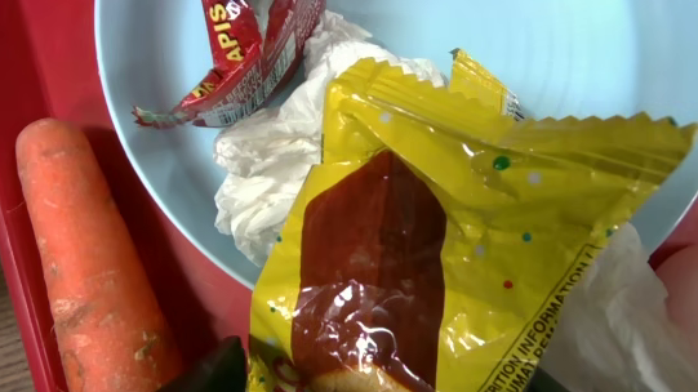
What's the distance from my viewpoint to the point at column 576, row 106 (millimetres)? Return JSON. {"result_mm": 135}
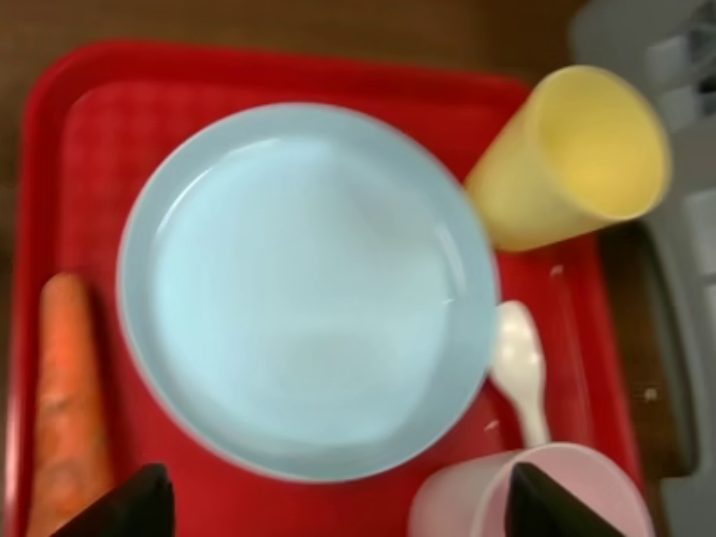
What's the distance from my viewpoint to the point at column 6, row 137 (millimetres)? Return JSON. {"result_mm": 276}
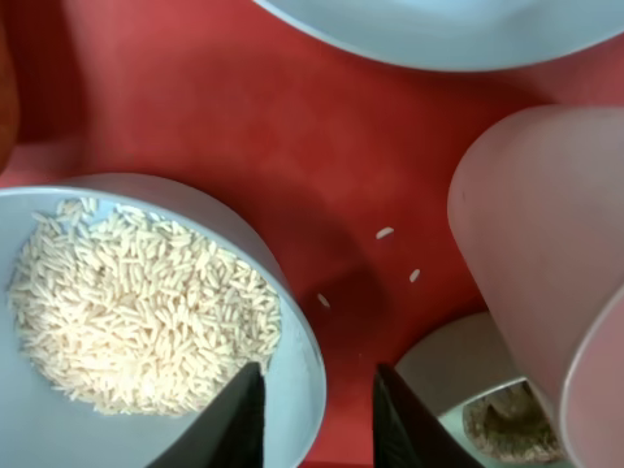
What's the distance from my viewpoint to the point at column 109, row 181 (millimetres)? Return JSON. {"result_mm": 115}
